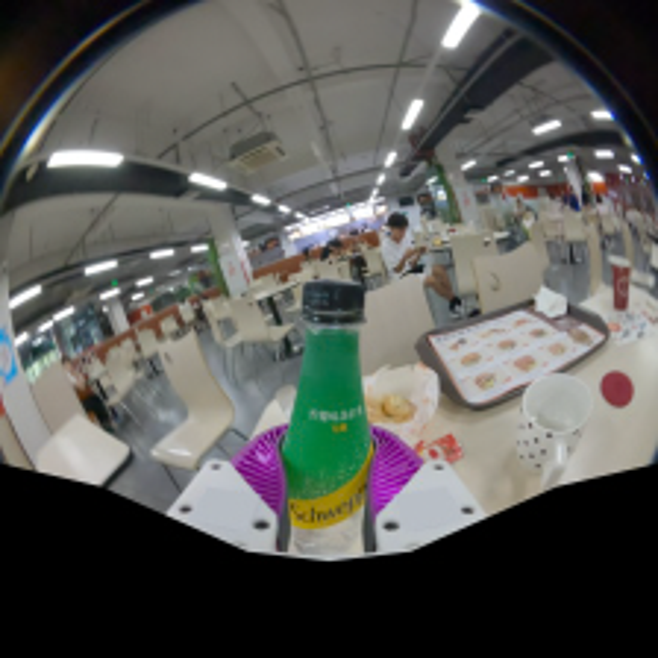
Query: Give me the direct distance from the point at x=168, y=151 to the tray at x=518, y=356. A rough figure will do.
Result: 4.6 meters
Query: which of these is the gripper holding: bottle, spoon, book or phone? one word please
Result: bottle
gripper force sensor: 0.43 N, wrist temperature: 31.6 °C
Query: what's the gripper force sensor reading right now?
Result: the gripper force sensor reads 0.43 N.
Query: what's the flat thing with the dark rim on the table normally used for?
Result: it's a tray, normally used for carrying food and drinks.
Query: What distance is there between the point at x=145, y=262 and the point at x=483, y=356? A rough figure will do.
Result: 8.2 meters
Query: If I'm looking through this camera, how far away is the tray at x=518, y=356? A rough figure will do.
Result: 0.4 meters
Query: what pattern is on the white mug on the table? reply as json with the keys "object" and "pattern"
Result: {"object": "white mug", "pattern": "dark spots"}
